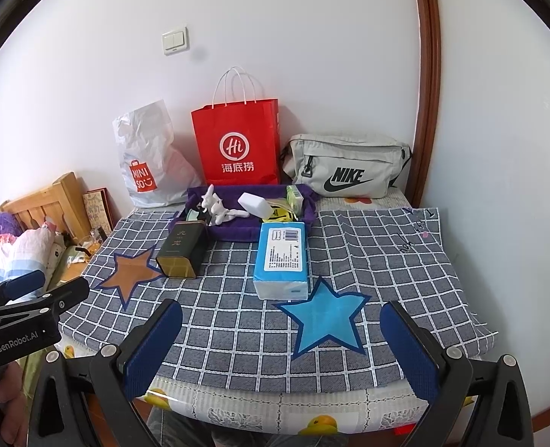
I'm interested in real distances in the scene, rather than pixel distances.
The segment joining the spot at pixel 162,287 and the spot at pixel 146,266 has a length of 8.5 centimeters.
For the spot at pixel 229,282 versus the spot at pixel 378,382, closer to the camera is the spot at pixel 378,382.
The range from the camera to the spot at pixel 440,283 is 37.8 centimeters.
